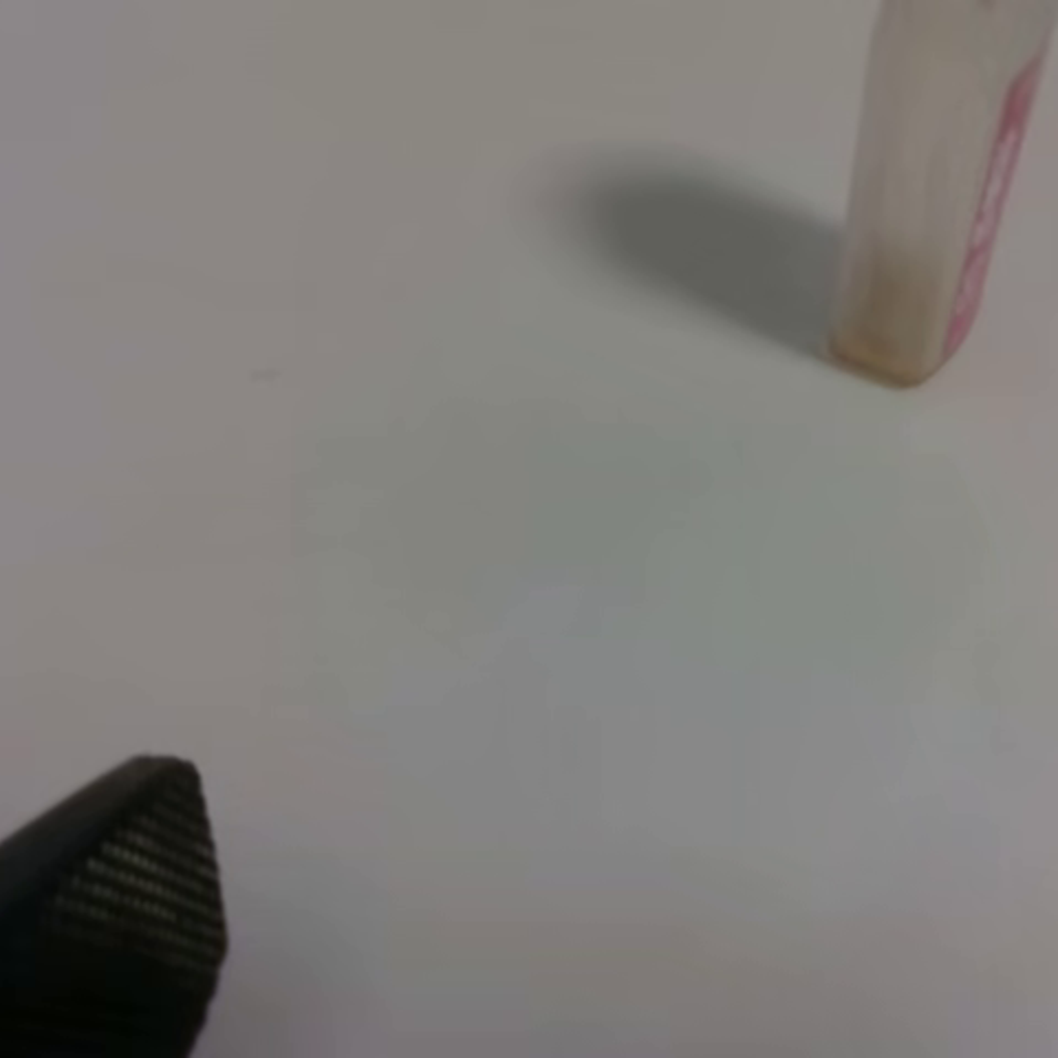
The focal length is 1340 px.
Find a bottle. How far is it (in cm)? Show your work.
Position in the image: (935, 199)
Edge pixels: (853, 160), (1007, 202)
Size in the image = sqrt((1007 - 853)^2 + (202 - 160)^2) = 160 px
Actual size ≈ 4.1 cm
Depth = focal length * actual size / size in the image = 1340 * 4.1 / 160 = 34.3 cm
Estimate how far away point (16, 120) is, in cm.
45.0
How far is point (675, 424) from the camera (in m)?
0.367
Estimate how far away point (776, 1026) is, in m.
0.268
